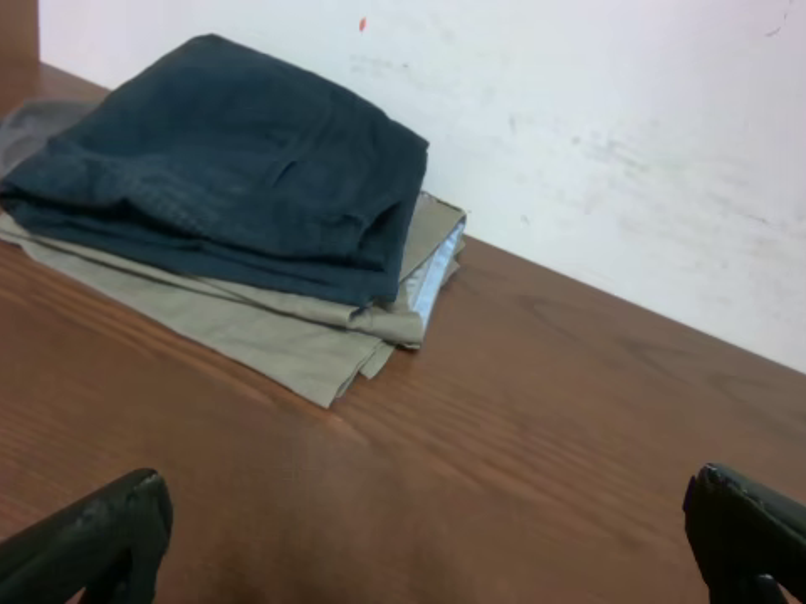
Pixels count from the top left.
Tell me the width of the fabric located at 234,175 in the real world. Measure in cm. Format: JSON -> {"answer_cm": 25.3}
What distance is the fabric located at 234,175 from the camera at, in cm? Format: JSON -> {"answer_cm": 41.7}
